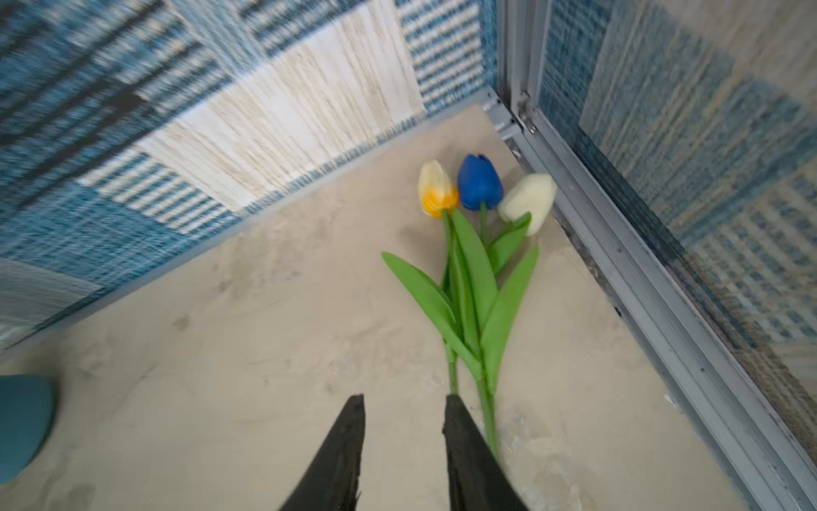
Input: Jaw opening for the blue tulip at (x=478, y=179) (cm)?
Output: Somewhere near 3.3 cm.
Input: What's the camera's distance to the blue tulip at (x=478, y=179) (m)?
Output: Maybe 0.219 m.
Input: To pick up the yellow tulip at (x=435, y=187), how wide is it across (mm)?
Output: 28 mm wide.
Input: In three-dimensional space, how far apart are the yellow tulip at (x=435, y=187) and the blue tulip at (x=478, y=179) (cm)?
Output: Just about 3.3 cm.
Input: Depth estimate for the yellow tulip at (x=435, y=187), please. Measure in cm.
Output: Depth: 22.7 cm.
